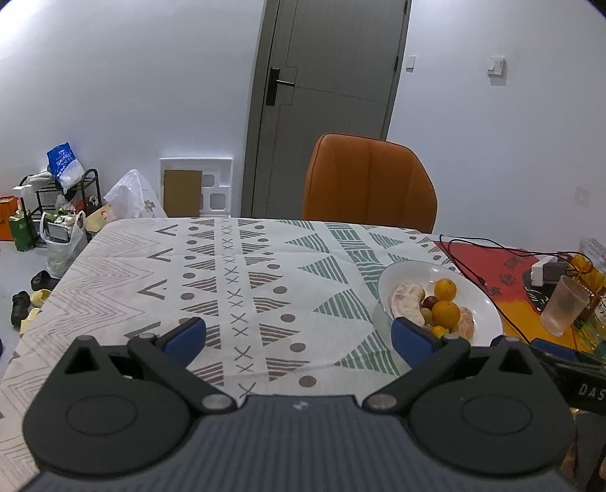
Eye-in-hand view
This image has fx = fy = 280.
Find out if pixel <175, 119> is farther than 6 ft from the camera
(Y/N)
N
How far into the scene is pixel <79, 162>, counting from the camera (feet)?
4.3 ft
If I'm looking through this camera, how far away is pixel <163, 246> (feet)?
1.4 ft
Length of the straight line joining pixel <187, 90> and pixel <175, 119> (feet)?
0.6 ft
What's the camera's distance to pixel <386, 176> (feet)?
2.8 ft
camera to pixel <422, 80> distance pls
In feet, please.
4.1 ft
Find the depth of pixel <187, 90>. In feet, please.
4.4 ft
